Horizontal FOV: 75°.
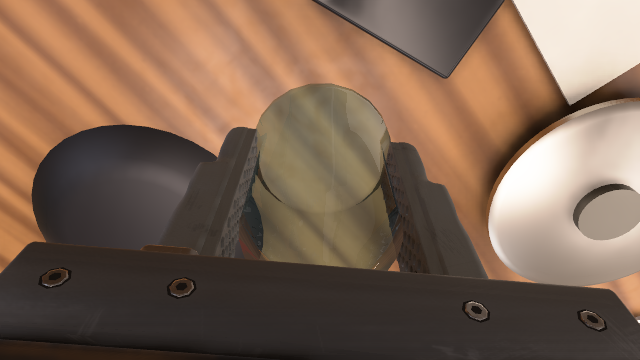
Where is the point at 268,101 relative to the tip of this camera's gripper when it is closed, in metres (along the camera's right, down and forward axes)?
(-0.043, -0.056, 0.179)

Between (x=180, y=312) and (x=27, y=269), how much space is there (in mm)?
28

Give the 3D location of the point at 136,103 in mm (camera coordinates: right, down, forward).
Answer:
(-152, -63, 345)

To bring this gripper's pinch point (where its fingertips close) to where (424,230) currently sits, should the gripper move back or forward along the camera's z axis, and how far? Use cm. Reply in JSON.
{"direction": "back", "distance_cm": 5.1}

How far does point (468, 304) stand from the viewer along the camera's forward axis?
7.3 cm

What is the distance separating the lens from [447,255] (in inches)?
4.05

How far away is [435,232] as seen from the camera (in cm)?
11.1

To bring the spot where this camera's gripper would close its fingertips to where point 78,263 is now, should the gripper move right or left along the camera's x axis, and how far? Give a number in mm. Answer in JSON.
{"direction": "left", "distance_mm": 42}

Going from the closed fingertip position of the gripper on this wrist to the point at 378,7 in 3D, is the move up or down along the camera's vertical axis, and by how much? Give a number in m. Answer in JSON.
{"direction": "up", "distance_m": 0.114}

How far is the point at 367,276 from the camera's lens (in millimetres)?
77

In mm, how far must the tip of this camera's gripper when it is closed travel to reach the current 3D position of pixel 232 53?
194

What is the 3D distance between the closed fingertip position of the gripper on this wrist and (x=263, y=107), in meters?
0.194

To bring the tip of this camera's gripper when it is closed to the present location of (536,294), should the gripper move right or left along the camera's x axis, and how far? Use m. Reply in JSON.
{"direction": "right", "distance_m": 0.040}

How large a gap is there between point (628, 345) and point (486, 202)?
33.9cm

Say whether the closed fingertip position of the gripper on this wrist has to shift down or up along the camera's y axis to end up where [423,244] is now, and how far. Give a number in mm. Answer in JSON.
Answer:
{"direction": "down", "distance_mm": 26}

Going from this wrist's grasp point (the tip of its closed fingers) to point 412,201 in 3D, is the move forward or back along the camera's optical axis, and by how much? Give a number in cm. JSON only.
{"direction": "back", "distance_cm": 3.9}

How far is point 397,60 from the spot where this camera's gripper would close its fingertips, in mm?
190

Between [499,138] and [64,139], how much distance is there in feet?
1.236

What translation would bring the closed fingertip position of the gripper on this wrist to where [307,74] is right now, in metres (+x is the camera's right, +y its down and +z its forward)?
(-0.010, -0.075, 0.166)

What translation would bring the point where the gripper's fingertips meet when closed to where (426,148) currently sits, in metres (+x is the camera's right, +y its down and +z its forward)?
(0.092, -0.019, 0.199)
